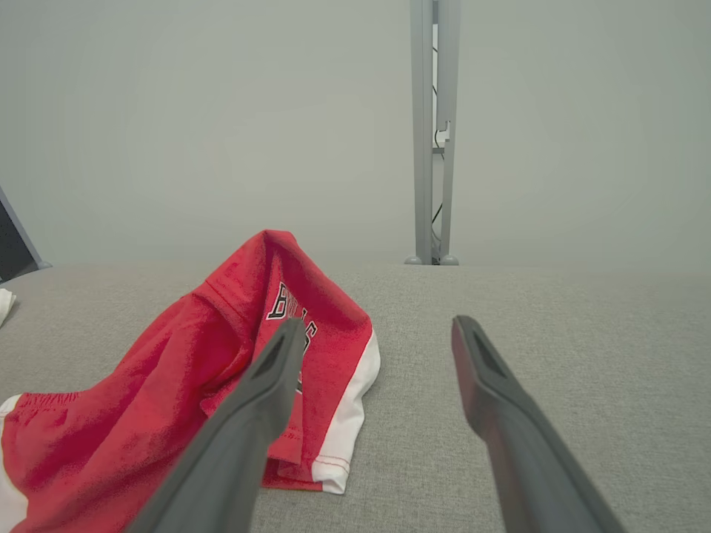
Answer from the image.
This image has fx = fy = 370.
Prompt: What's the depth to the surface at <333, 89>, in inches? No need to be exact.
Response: Close to 26in.

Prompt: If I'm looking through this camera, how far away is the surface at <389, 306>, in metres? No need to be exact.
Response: Its depth is about 0.38m.

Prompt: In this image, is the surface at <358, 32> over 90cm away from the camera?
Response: No.

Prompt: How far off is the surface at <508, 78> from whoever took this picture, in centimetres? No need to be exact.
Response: 60cm from the camera.

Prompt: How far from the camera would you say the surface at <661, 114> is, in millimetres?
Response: Roughly 565mm.

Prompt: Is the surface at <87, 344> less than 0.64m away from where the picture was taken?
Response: Yes.

